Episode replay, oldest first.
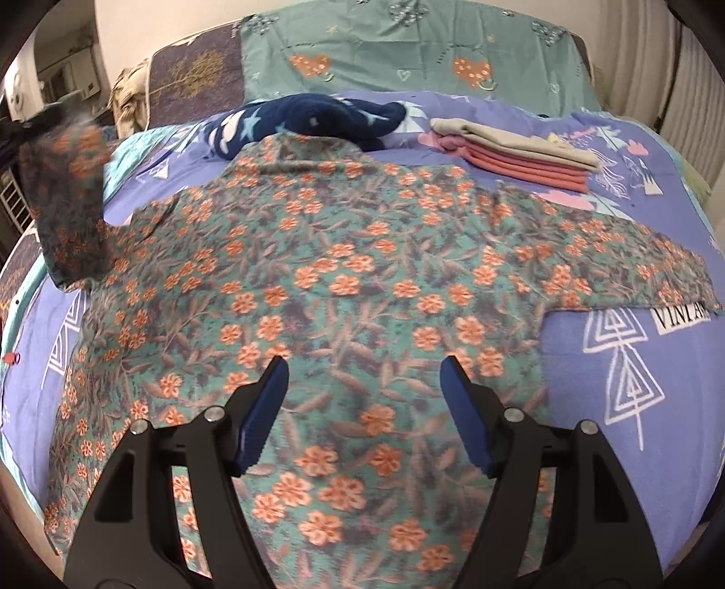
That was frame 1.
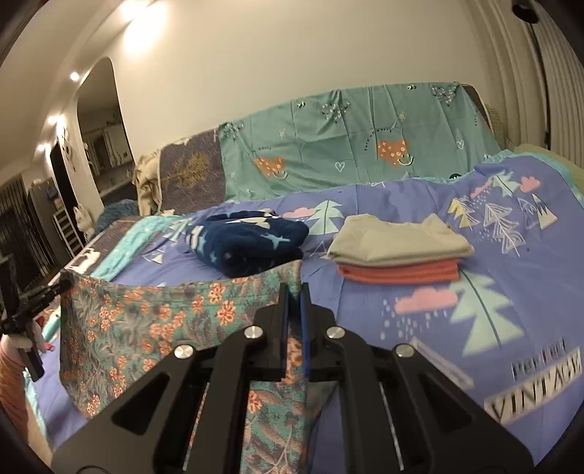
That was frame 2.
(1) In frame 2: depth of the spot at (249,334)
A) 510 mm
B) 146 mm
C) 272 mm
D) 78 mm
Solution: D) 78 mm
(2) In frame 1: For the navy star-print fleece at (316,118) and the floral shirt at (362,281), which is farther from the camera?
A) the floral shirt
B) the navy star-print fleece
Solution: B) the navy star-print fleece
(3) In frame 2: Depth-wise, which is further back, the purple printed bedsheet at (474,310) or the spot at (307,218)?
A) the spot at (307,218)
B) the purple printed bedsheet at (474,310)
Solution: A) the spot at (307,218)
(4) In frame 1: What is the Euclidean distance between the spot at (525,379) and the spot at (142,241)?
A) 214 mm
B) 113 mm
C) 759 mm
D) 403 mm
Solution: D) 403 mm
